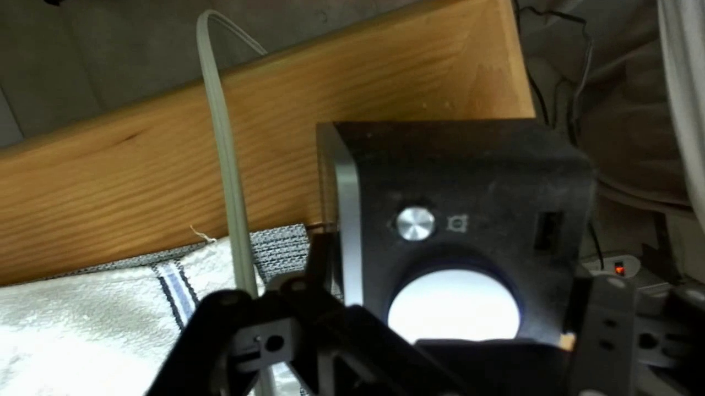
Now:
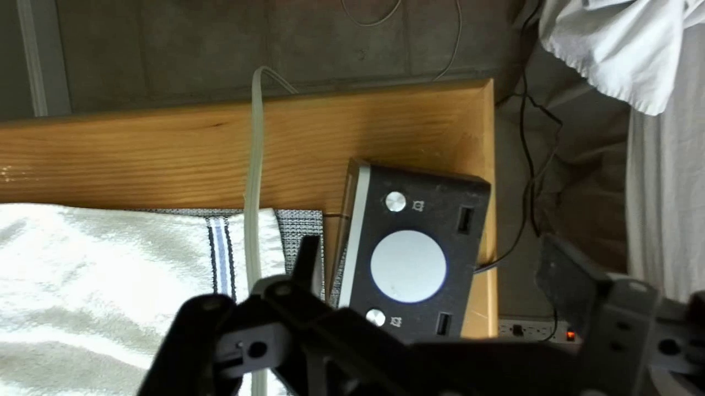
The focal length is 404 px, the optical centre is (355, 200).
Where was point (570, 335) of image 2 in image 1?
[619, 270]
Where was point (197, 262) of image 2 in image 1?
[157, 325]
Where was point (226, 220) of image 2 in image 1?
[178, 264]
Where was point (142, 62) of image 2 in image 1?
[89, 82]
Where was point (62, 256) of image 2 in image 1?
out of view
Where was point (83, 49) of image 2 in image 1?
[23, 83]
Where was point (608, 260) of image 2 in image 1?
[653, 184]
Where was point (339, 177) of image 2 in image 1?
[316, 172]
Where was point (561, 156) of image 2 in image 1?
[572, 77]
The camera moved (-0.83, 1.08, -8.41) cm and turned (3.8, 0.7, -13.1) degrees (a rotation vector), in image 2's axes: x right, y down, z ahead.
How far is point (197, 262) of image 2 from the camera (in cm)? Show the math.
Same point in image 1: (157, 325)
Lens distortion: small
With the camera's turn undone = (157, 325) rotated by (-3.8, -0.7, 13.1) degrees = (120, 305)
Disparity in x = 120 - 197 = -77 px
Pixels from centre = 120 - 355 = -235 px
Depth = (focal length * move right - pixels from centre * move ahead) / disparity = (404 * (-0.83) - (-235) * (-8.41)) / (-77) = (-335.32 - 1976.35) / (-77) = -2311.67 / (-77) = 30.0 cm
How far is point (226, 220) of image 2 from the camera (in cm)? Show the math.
Same point in image 1: (178, 264)
Lens distortion: small
With the camera's turn undone = (178, 264) rotated by (-3.8, -0.7, 13.1) degrees = (157, 249)
Disparity in x = 157 - 226 = -69 px
Pixels from centre = 157 - 355 = -198 px
Depth = (focal length * move right - pixels from centre * move ahead) / disparity = (404 * (-0.83) - (-198) * (-8.41)) / (-69) = (-335.32 - 1665.18) / (-69) = -2000.5 / (-69) = 29.0 cm
